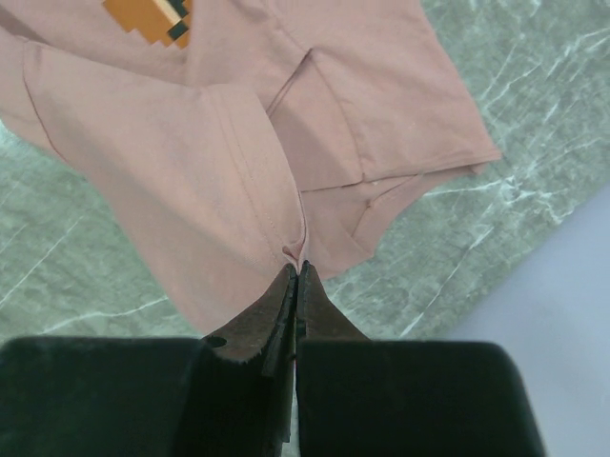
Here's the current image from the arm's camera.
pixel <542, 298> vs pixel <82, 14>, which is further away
pixel <542, 298>
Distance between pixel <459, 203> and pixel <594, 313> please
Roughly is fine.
approximately 15cm
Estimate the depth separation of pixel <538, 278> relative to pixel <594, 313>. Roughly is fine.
approximately 6cm
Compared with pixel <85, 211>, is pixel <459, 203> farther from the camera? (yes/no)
yes
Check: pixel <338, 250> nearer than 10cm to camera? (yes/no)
no
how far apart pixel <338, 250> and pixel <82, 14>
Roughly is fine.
approximately 25cm
